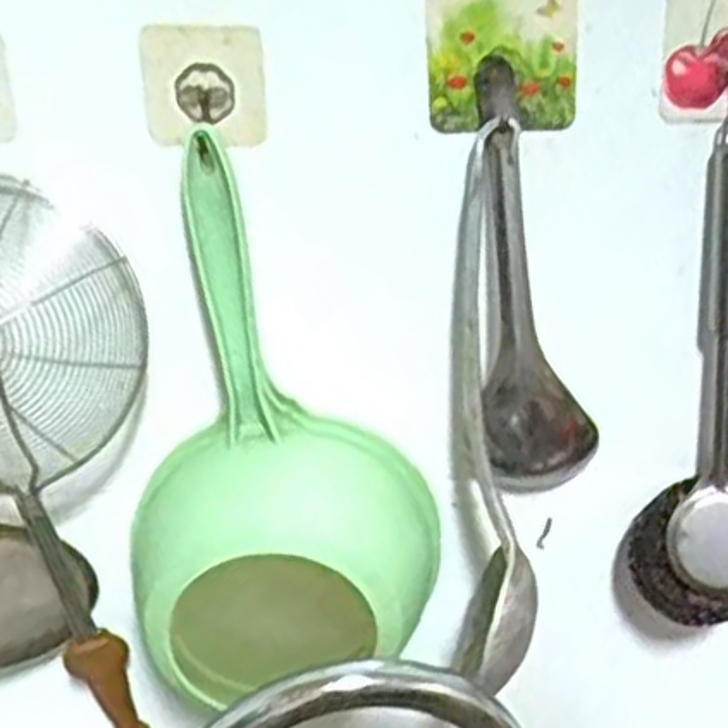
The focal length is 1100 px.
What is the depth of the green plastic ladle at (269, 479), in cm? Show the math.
Edge pixels: (229, 158), (158, 674)
Physical size ≈ 27.3 cm
Size in pixels = √((229 − 158)² + (674 − 158)²) = 521 px
Depth = focal length × physical size ÷ size in pixels = 1100 × 27.3 ÷ 521 = 57.6 cm
